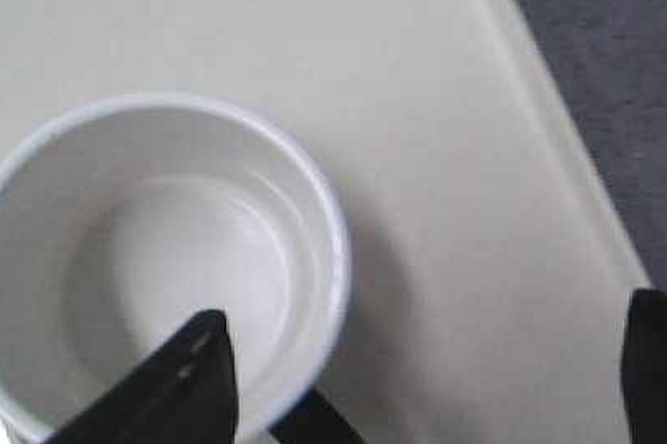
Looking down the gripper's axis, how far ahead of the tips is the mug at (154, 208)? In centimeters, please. about 16.5 cm
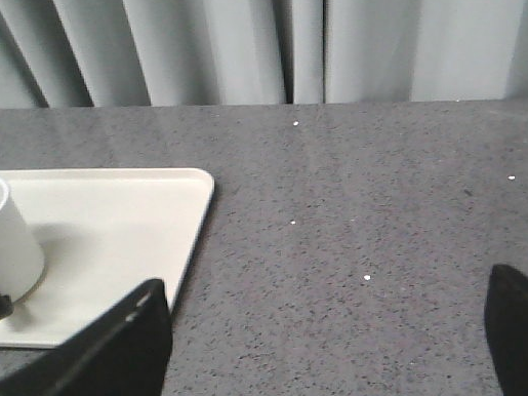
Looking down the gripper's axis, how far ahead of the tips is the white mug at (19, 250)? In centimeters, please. about 26.9 cm
